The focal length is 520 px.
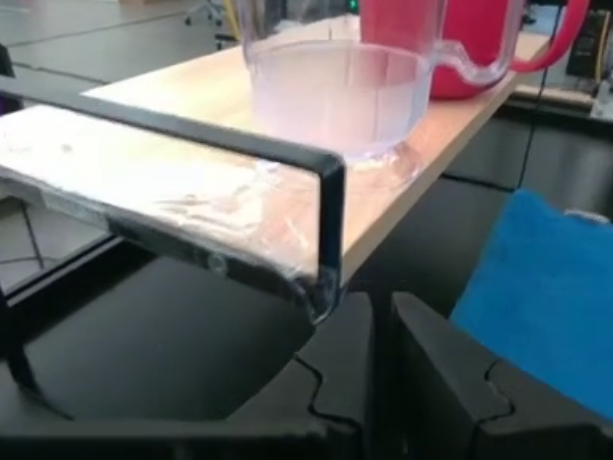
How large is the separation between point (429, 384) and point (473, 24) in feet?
0.490

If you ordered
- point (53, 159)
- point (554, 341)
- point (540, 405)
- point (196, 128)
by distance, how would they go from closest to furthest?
point (540, 405) < point (196, 128) < point (53, 159) < point (554, 341)

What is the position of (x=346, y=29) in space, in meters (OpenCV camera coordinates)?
(0.012, -0.059, 0.151)

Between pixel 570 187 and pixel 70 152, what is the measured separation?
46.3 centimetres

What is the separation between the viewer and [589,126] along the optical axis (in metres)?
0.642

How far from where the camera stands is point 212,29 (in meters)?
5.026

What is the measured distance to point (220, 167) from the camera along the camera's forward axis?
0.200m

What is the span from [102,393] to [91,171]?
15.6 centimetres

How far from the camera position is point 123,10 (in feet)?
18.119

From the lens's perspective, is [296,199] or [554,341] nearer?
[296,199]

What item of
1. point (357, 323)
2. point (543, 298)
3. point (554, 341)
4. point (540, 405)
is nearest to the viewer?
point (540, 405)

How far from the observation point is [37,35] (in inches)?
176.58

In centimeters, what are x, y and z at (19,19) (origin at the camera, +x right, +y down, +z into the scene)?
(-271.5, -199.7, 501.1)

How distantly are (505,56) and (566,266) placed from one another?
256 millimetres

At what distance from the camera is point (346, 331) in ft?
0.276

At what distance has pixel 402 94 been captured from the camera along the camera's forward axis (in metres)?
0.168

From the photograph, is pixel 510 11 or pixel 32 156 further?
pixel 32 156

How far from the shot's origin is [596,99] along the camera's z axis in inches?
27.08

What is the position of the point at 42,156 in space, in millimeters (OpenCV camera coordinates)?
(-106, -29, 212)

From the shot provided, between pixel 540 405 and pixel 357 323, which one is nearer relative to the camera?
pixel 540 405

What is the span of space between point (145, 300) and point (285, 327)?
0.105 meters

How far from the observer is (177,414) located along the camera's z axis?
0.933 feet
